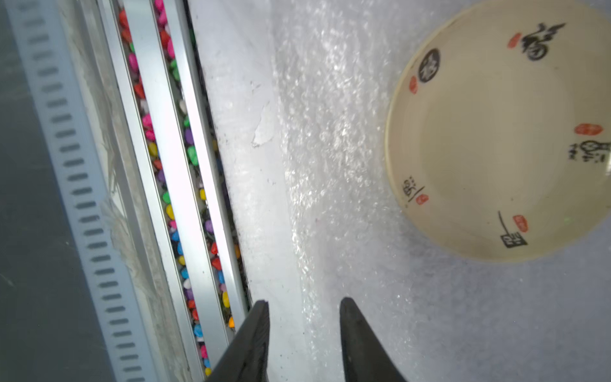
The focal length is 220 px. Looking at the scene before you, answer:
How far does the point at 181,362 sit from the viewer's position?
20.1 centimetres

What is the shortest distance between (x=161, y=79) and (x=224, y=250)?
13.9 cm

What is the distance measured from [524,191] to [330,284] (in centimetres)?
15.8

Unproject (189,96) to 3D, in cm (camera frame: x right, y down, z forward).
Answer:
(-9.2, -7.0, 17.0)

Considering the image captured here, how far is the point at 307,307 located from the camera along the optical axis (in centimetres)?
18.4

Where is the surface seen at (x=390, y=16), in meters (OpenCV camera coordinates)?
(0.061, -0.116, 0.156)

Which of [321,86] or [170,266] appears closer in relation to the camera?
[321,86]

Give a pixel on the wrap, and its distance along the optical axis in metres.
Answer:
(348, 199), 0.172 metres

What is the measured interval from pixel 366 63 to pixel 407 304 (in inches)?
6.99

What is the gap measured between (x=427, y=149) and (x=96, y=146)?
0.268 meters

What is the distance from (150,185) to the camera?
0.184 meters

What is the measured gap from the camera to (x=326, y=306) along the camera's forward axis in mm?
183

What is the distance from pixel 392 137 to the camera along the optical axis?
0.513 feet

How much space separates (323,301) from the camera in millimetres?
183

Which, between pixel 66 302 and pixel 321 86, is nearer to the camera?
pixel 321 86

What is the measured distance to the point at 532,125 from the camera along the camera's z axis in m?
0.157

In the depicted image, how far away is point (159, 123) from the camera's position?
0.175 meters
